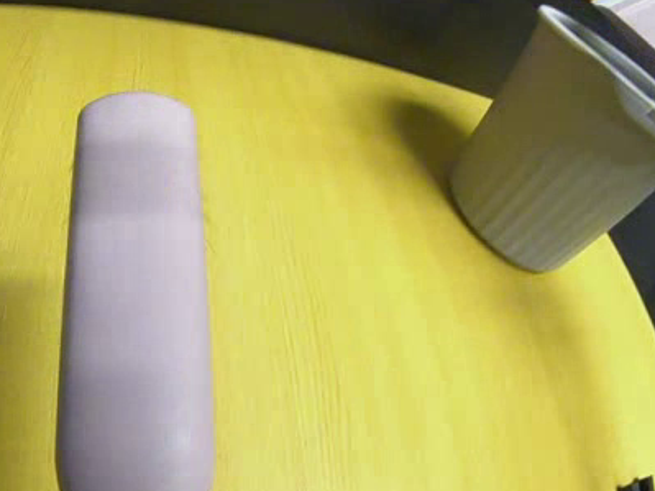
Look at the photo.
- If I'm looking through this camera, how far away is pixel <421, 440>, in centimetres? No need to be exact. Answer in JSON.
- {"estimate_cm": 36}
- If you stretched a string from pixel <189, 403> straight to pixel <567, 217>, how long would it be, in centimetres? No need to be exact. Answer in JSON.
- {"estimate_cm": 46}
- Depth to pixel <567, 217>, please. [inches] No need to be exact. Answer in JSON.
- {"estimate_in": 19}
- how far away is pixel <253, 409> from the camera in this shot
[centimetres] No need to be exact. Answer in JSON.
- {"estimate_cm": 32}
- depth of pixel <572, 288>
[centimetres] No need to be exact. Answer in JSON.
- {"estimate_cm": 55}
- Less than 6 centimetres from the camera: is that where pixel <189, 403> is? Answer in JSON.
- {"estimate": false}
